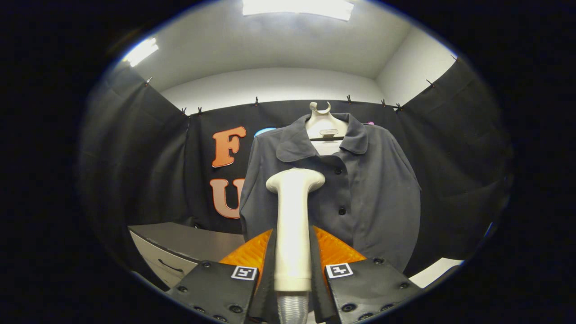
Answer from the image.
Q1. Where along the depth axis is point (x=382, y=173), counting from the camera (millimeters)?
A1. 315

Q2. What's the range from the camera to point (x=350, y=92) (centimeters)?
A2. 171.8

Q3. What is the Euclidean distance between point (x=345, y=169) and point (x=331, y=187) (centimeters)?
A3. 5.2

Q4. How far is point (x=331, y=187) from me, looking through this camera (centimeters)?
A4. 30.1

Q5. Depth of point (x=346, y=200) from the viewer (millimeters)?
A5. 285

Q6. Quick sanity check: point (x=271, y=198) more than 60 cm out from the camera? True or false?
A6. false

